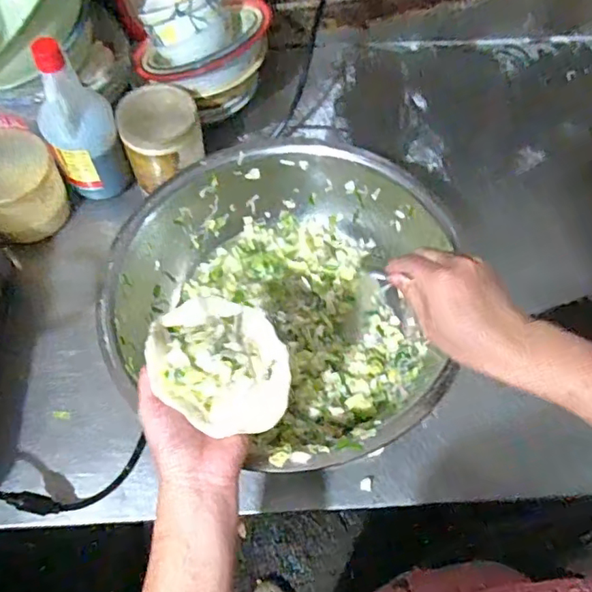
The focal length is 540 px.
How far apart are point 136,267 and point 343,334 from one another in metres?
0.25

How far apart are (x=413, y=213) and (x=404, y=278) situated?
19.0cm

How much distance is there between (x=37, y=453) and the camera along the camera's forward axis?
0.59m

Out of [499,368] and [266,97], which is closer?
[499,368]

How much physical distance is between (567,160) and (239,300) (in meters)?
0.53

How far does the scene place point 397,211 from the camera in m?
0.64

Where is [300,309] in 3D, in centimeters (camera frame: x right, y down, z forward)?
(0.6, 1.7, 65.8)

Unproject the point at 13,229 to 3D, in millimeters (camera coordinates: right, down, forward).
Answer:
(-346, -81, 654)

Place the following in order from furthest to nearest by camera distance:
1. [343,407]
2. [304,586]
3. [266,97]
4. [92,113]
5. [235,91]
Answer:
[304,586], [266,97], [235,91], [92,113], [343,407]

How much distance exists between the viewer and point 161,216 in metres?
0.62

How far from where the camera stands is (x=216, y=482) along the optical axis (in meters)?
0.40

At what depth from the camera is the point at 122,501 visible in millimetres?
580

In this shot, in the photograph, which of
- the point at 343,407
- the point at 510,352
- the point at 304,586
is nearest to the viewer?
the point at 510,352

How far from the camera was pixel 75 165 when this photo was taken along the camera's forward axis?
0.68 meters

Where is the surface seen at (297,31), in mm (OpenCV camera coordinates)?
(2, -414, 848)

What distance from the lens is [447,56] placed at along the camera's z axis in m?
0.89

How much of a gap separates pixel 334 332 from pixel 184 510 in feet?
1.01

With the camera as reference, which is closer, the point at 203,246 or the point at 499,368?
the point at 499,368

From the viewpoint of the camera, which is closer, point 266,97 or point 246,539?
point 266,97

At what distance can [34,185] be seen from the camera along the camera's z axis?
0.64 m

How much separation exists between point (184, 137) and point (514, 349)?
0.48 meters

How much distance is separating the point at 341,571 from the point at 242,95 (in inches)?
43.26

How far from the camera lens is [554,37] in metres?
0.90
